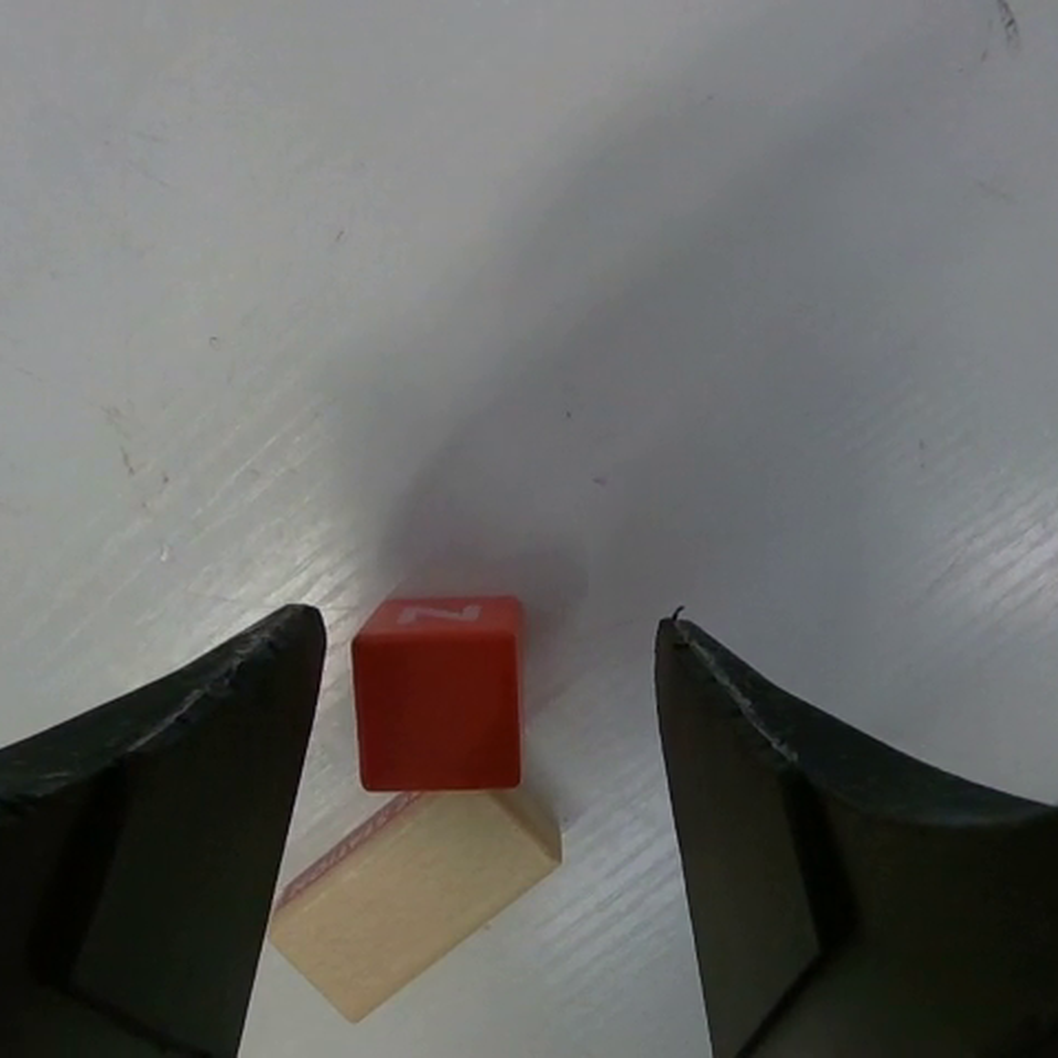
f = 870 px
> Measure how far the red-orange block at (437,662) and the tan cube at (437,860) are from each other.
1.8 in
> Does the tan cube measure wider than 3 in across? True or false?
False
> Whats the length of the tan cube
2.3 in
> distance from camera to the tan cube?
6.8 in
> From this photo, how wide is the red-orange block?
1.2 in
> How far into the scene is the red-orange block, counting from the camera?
6.0 in
